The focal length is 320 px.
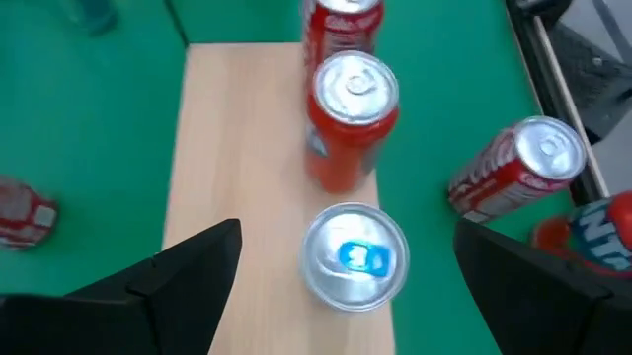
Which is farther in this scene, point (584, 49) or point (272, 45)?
point (584, 49)

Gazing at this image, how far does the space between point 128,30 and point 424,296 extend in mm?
497

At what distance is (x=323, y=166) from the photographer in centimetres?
25.5

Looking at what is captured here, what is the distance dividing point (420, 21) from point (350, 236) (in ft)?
1.351

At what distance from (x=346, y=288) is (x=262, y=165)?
0.191 m

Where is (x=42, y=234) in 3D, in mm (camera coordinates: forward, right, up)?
(311, -273, -53)

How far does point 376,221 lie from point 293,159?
0.559ft

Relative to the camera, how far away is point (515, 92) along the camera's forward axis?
1.380 ft

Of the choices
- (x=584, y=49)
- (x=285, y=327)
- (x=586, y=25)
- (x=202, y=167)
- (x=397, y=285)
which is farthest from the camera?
(x=586, y=25)

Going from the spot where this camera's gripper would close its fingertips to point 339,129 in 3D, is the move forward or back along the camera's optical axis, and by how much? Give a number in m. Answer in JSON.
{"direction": "forward", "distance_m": 0.094}

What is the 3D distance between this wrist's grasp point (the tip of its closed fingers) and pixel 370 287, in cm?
5.5

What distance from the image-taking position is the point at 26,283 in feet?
1.022

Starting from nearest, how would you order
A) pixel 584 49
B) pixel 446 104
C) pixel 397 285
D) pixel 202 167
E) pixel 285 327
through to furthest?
pixel 397 285 < pixel 285 327 < pixel 202 167 < pixel 446 104 < pixel 584 49

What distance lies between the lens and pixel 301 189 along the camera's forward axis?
0.308 meters

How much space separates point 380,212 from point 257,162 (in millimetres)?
181

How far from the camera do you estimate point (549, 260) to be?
75mm

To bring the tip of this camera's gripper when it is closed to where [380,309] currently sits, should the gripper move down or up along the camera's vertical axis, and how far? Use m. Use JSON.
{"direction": "down", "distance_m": 0.090}

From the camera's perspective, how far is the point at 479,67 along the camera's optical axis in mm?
432

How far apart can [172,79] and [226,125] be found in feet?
0.447

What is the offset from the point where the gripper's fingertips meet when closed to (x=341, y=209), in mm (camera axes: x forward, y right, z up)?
(57, 0, 3)

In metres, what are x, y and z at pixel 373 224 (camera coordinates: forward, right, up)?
(0.163, 0.027, -0.022)

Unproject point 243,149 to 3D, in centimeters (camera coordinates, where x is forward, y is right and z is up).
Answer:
(32.2, -7.8, 3.1)

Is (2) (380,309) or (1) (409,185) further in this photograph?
(1) (409,185)

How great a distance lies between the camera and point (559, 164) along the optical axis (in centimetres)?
24.4

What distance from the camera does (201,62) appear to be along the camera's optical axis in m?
0.358

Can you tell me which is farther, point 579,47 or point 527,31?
point 579,47

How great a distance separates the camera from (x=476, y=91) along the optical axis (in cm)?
41.8
